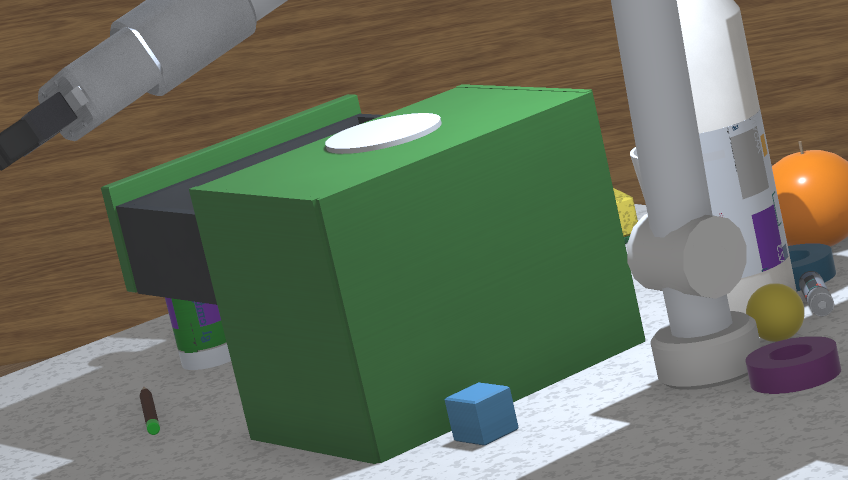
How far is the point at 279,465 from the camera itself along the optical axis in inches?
92.78

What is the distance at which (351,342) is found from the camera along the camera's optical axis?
7.505 feet

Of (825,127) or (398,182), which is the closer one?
(398,182)

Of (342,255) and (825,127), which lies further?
(825,127)

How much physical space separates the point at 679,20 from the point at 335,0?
3.623 meters

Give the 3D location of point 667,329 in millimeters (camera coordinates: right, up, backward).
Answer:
(176, -65, -2347)

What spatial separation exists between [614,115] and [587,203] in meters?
3.449

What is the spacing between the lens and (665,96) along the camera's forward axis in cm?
227.3

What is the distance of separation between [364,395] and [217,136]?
372.2 centimetres

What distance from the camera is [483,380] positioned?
2360 millimetres

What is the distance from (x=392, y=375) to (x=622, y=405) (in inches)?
6.53

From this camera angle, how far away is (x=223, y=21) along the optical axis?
2036 millimetres

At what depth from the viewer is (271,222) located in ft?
7.588

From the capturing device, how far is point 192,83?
597.0cm

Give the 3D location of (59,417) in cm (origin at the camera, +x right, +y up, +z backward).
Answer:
(-29.4, -14.3, -261.0)

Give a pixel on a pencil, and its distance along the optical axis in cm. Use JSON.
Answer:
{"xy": [149, 411], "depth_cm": 253.4}

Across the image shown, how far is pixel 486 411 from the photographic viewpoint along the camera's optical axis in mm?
2292

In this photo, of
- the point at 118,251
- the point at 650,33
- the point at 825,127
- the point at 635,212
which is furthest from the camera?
the point at 825,127
